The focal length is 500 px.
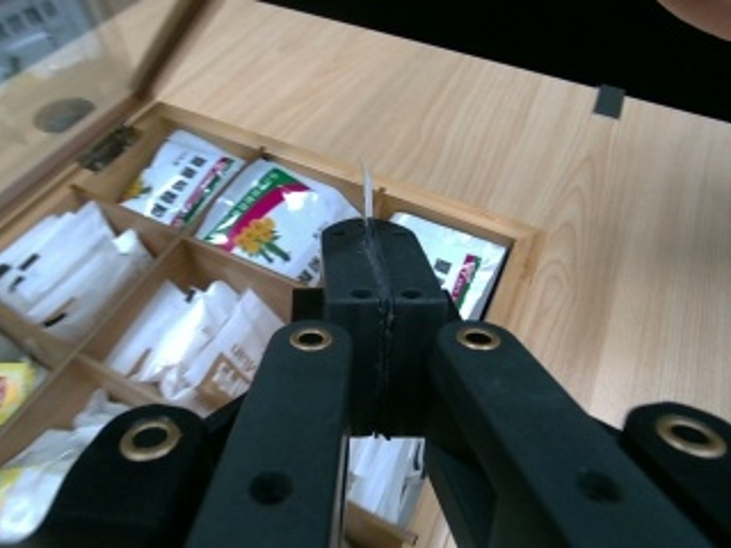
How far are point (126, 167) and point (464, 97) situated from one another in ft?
0.96

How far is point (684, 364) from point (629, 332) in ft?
0.10

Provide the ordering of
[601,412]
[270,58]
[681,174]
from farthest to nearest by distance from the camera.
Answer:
[270,58], [681,174], [601,412]

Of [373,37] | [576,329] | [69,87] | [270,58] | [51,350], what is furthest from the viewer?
[373,37]

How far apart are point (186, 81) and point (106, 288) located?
28.9 centimetres

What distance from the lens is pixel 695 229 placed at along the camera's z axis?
1.159 ft

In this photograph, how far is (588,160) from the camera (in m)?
0.39

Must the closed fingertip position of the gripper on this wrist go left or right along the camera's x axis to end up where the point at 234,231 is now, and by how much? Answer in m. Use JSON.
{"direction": "left", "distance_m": 0.059}

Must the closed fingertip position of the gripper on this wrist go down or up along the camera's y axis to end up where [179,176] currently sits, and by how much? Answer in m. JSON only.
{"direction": "up", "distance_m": 0.046}

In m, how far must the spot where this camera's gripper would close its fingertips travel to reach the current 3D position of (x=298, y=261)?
0.14

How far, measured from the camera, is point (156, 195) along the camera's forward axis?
0.803 feet

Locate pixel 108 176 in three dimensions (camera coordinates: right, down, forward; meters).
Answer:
(-0.136, -0.051, 0.252)

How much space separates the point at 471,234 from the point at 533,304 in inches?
3.46

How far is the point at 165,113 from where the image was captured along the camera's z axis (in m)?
0.28

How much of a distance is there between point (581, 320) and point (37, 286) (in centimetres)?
28.6

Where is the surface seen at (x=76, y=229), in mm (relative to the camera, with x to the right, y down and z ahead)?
(-137, -21, 225)

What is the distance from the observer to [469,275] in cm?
23.5

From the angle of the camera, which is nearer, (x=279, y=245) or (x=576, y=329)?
(x=279, y=245)

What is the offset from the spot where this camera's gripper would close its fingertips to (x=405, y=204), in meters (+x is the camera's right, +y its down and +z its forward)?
(0.023, -0.030, 0.139)

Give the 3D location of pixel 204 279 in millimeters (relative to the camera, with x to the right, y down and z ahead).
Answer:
(-79, 3, 236)

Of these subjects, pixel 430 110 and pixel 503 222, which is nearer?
pixel 503 222

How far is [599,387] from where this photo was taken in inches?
10.79

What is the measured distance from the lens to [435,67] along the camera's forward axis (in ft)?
1.52

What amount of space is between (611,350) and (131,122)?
0.30m

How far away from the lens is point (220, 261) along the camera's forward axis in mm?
222

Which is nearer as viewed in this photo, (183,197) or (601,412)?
(183,197)

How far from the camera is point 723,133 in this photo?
42.4cm
